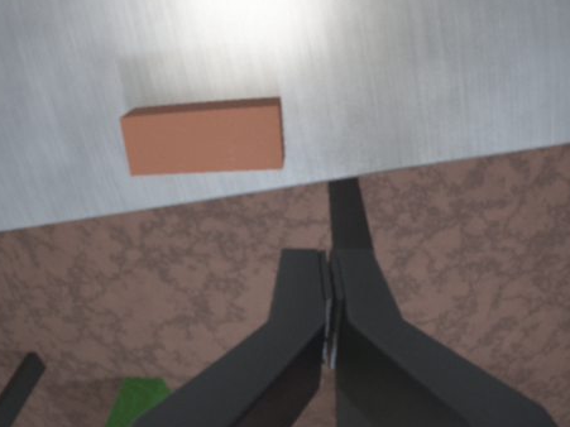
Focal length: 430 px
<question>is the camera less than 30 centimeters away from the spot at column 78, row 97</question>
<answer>yes</answer>
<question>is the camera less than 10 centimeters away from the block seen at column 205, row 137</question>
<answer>no</answer>
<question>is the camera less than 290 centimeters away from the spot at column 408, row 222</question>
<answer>yes</answer>
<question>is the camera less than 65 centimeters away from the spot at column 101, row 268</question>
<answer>no</answer>
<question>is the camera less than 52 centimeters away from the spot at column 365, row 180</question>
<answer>no</answer>
